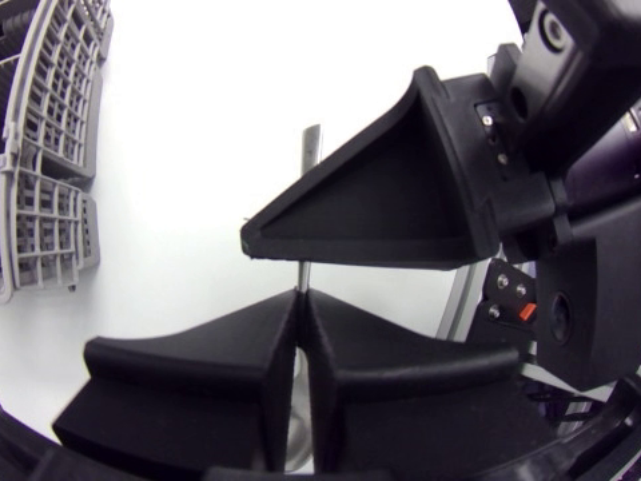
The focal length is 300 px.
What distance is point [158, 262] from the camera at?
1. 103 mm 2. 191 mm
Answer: 2
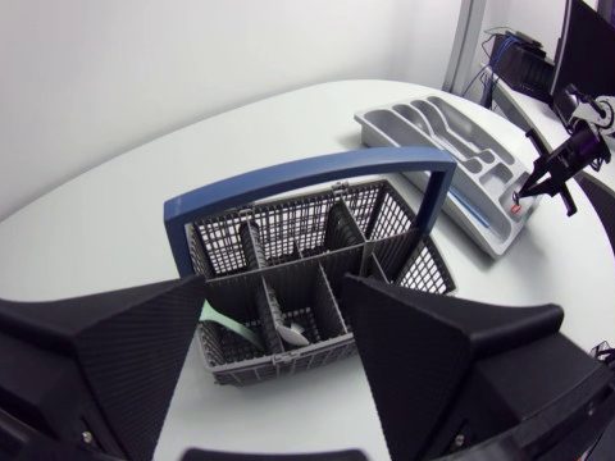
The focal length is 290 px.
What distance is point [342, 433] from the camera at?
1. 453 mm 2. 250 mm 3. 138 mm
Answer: 2
